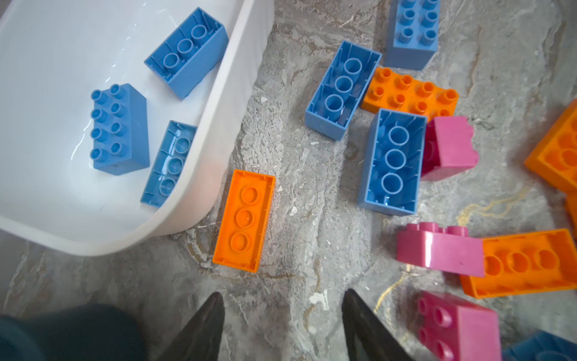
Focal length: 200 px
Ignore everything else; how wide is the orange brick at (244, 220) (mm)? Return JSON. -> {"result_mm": 33}
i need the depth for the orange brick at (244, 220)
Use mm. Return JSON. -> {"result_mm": 146}
